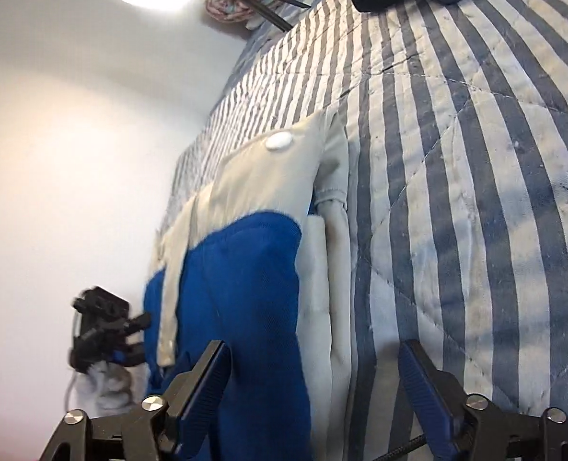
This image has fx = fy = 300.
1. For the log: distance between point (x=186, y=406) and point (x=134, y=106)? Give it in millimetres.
967 millimetres.
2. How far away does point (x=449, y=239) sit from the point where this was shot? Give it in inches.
4.5 inches.
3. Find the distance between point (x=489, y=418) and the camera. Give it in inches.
2.0 inches.
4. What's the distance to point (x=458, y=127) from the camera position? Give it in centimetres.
12.7 centimetres.
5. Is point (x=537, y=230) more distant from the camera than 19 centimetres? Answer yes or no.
No.
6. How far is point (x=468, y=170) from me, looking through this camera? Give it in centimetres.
11.6 centimetres.
